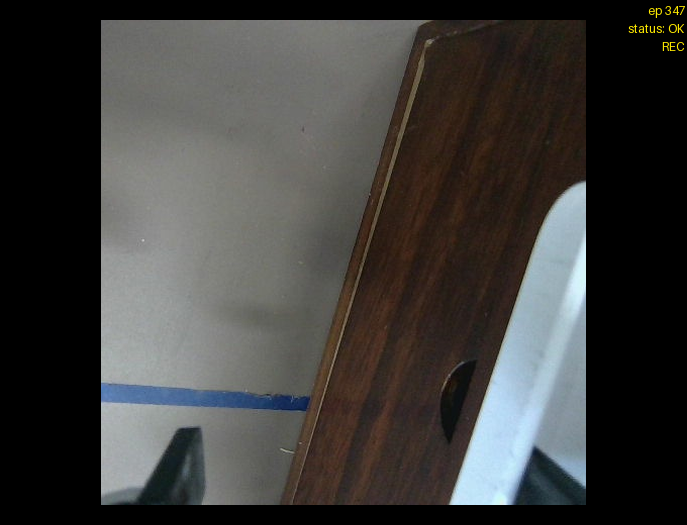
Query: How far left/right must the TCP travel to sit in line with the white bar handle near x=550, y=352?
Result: 1.6 in right
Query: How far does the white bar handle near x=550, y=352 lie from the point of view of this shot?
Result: 4.0 in
